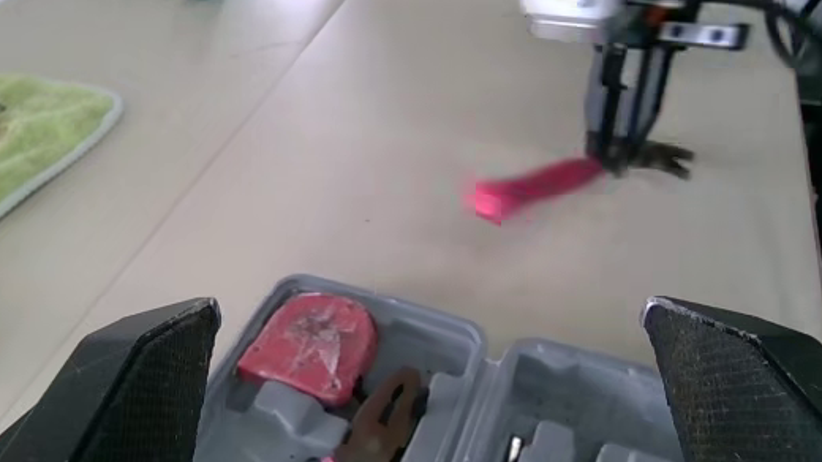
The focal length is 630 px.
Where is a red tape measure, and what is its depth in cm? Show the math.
Location: (310, 342)
Endpoints: (264, 326), (369, 363)
Size in pixels = sqrt((369 - 264)**2 + (363 - 326)**2) = 111 px
Real size ~ 5.8 cm
Depth = focal length * real size / size in pixels = 630 * 5.8 / 111 = 32.9 cm
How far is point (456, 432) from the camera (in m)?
0.273
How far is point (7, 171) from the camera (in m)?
0.442
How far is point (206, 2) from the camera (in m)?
0.628
